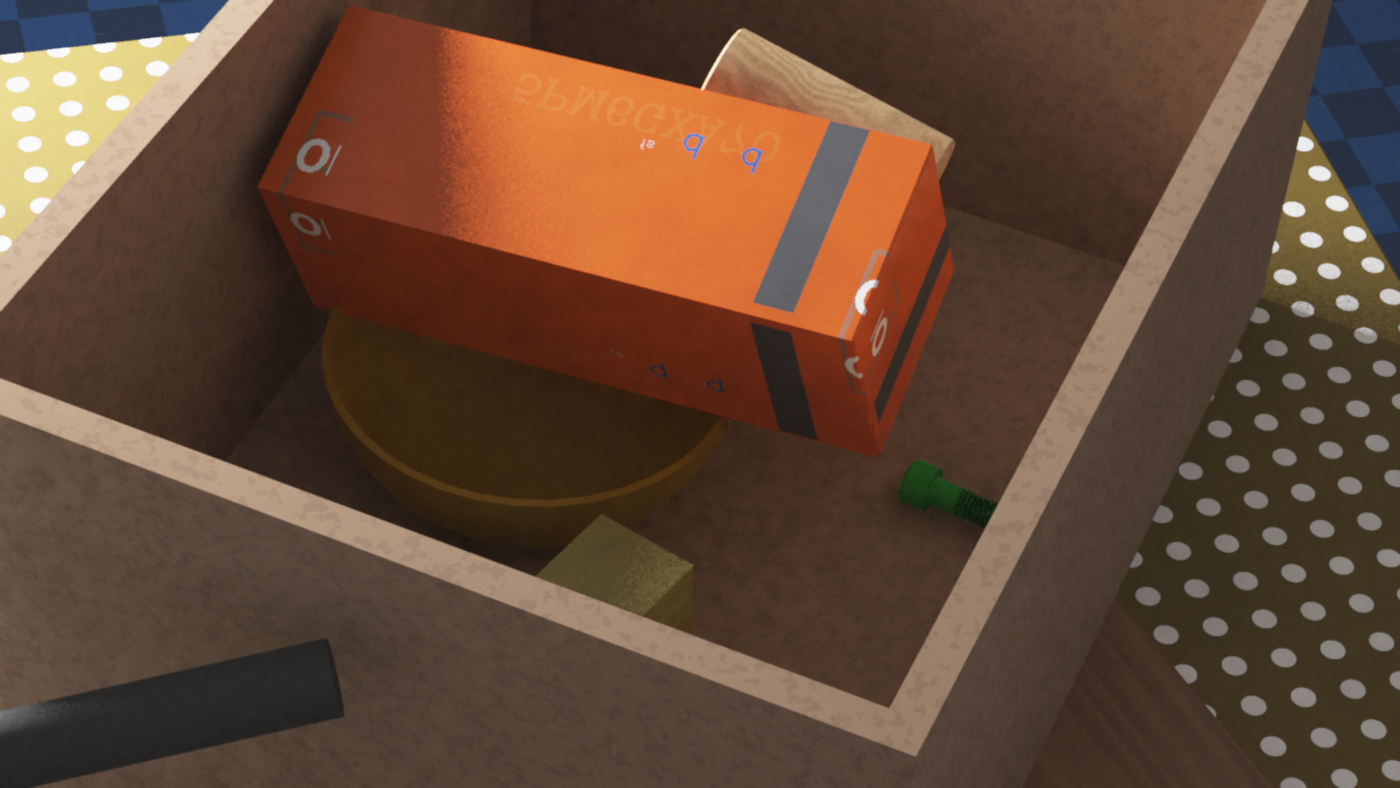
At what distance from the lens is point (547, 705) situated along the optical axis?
946 millimetres

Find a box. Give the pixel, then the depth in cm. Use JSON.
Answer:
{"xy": [614, 227], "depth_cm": 108.2}

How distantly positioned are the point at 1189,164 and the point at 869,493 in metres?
0.19

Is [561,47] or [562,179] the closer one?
[562,179]

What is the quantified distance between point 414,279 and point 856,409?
14.9 centimetres

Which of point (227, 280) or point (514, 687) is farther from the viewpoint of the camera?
point (227, 280)

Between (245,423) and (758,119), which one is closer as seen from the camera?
(758,119)

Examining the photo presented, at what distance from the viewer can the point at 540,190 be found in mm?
1093

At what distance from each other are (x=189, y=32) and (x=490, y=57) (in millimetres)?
1473

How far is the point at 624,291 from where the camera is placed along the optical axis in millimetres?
1078

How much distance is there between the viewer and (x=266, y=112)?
112.2cm

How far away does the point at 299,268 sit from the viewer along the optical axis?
1.15 meters

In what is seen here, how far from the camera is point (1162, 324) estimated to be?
1.06 metres

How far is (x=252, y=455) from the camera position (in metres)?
1.19

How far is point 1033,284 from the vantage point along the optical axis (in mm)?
1277

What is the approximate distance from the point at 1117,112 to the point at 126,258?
1.219 ft

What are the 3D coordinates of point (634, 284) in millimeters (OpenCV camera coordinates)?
(-20, -33, 1071)

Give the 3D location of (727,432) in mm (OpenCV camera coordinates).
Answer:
(9, 13, 1213)
